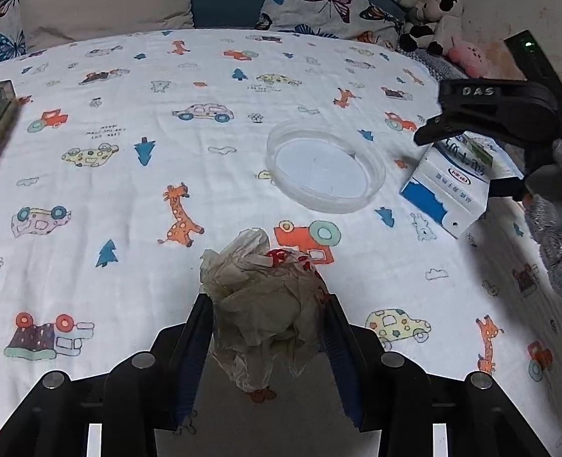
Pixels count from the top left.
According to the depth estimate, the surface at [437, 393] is 0.064 m from the camera.
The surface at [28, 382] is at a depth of 0.107 m.
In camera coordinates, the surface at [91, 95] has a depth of 0.255 m.
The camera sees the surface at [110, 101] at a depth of 0.252 m.
